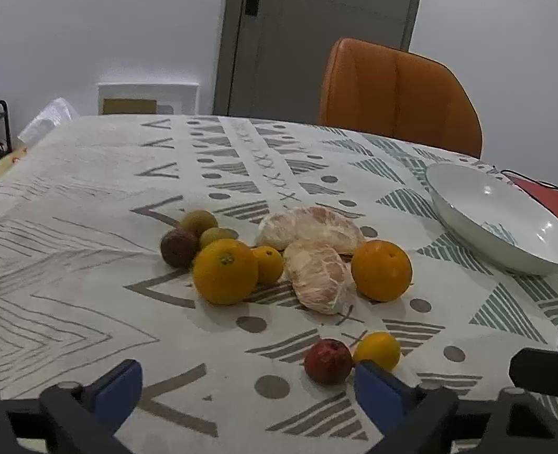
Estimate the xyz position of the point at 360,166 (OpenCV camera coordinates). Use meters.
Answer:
(0.100, -0.075, 0.470)

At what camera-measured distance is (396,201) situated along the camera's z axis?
0.401 meters

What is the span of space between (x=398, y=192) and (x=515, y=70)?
1084 mm

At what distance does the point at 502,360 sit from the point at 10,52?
6.508 feet

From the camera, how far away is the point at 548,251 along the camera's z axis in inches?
14.73

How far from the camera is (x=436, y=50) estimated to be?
1.514 meters

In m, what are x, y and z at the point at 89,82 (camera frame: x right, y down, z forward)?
(-0.834, -0.677, 1.532)

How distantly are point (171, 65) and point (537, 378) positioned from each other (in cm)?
174.9

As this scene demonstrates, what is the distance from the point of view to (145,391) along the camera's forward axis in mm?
164

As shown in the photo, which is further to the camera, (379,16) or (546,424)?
(379,16)

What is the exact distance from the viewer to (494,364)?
22.2cm

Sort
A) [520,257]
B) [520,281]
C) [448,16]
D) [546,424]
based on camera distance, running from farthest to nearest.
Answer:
[448,16], [520,281], [520,257], [546,424]

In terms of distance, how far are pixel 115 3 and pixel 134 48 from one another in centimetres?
23.3

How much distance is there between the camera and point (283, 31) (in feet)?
5.256

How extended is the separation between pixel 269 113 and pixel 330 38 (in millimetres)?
469

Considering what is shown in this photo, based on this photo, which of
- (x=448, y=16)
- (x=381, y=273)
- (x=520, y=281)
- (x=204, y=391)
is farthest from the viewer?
(x=448, y=16)

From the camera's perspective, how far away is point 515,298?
29.5 cm

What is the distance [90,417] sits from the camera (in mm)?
72

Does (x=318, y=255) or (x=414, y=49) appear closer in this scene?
(x=318, y=255)

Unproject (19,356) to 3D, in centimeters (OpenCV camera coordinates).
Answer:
(-13.5, 6.4, 16.2)

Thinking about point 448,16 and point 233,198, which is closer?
point 233,198

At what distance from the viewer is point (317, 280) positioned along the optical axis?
245mm

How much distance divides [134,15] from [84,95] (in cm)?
42.9
